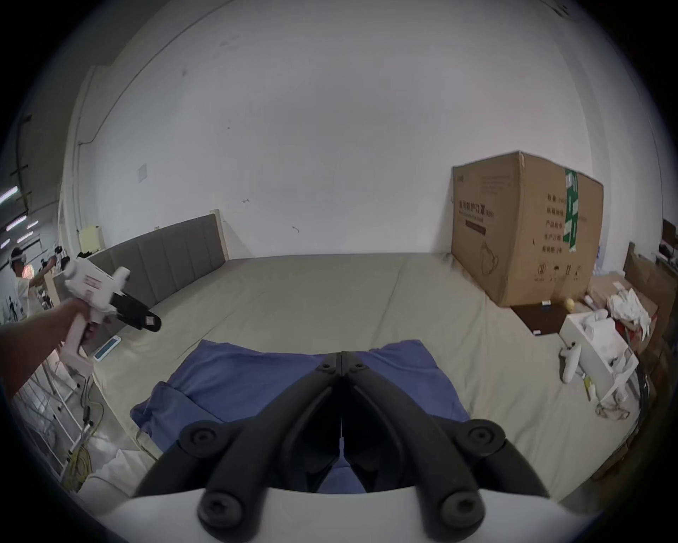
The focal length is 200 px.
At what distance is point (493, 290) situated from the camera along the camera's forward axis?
1.864 feet

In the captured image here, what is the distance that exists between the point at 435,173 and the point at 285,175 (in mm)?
849

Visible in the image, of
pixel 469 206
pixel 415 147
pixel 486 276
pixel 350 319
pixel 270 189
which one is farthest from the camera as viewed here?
pixel 270 189

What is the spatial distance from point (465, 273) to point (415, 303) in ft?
1.22

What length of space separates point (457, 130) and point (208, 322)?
1.45 meters

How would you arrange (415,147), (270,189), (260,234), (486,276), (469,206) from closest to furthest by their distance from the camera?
(486,276), (469,206), (415,147), (270,189), (260,234)

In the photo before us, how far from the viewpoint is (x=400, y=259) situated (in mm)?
996

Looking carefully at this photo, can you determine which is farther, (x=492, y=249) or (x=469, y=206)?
(x=469, y=206)

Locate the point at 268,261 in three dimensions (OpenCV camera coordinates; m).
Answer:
(-0.431, -0.061, 1.174)

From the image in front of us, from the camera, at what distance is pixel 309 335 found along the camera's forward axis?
1.662ft

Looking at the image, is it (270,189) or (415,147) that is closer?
(415,147)

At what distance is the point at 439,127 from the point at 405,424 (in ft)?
4.02

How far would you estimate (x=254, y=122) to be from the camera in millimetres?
960

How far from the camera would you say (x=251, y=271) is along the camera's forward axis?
1.04 m

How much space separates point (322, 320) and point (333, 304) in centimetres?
9.3

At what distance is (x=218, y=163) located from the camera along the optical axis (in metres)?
1.10

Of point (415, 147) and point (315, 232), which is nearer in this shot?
point (415, 147)

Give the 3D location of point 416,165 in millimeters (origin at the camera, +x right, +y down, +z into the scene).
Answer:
(412, -561, 919)

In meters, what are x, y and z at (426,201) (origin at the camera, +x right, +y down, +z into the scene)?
(0.478, -0.381, 0.983)

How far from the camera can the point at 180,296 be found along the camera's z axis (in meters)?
0.80

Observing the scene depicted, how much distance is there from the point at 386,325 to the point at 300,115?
116.8 centimetres

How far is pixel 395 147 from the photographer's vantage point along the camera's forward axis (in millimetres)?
901

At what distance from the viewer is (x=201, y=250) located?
3.517 ft
